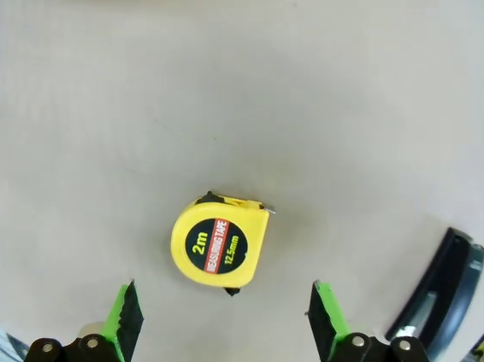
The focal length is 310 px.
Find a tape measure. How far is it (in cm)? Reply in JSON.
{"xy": [218, 232], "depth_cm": 18.8}
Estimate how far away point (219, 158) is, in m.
0.198
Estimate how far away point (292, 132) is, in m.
0.192
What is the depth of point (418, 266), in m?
0.221
